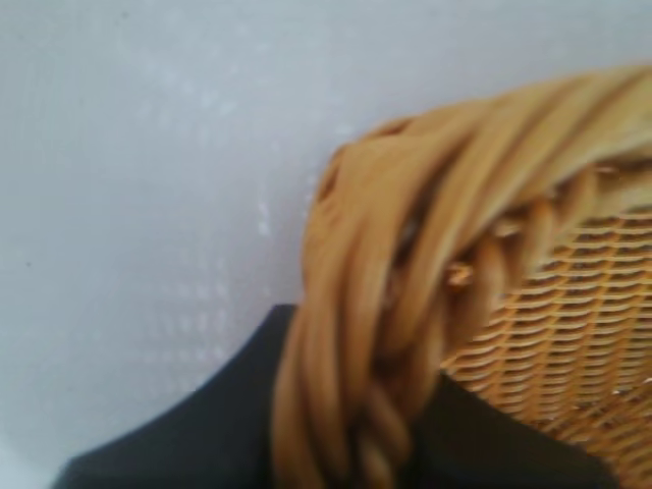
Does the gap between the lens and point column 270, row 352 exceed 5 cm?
yes
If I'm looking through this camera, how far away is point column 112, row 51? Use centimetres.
approximately 12.3 cm
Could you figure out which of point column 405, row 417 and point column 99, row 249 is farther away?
point column 99, row 249
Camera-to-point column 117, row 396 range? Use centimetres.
approximately 15.8 cm
